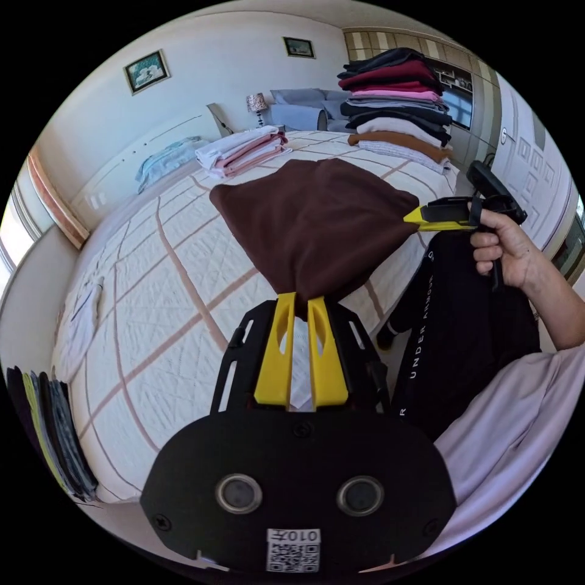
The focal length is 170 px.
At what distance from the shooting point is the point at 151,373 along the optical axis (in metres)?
0.19

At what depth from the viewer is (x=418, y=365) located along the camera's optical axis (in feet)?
0.76

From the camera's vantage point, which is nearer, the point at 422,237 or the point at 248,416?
the point at 248,416

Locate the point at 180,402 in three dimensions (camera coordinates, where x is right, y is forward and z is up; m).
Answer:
(-0.152, 0.169, -0.135)

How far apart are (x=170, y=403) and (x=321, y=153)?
81.1 cm

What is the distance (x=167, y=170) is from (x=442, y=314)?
2095mm

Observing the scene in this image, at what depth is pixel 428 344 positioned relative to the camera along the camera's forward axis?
0.768 ft

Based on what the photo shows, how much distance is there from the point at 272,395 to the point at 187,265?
306 mm

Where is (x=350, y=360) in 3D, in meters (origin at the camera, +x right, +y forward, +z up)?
(0.026, 0.076, -0.029)

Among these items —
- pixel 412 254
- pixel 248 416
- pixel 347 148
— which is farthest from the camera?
pixel 347 148

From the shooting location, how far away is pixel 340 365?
7.5cm

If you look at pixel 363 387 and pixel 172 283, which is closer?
pixel 363 387

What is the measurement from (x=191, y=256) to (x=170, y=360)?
0.645 ft

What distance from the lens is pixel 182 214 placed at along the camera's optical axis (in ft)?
1.36

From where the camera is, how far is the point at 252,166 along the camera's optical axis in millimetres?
516

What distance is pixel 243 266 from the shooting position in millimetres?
255

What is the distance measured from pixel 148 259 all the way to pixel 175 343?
28.4cm

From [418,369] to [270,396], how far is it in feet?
0.92

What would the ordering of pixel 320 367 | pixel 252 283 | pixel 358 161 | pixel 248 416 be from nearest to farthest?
pixel 248 416, pixel 320 367, pixel 252 283, pixel 358 161

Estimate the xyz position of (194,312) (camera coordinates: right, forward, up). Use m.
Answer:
(-0.149, 0.227, -0.019)

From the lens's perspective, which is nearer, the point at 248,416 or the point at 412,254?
the point at 248,416

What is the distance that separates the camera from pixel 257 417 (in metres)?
0.05

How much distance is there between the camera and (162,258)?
0.31 metres
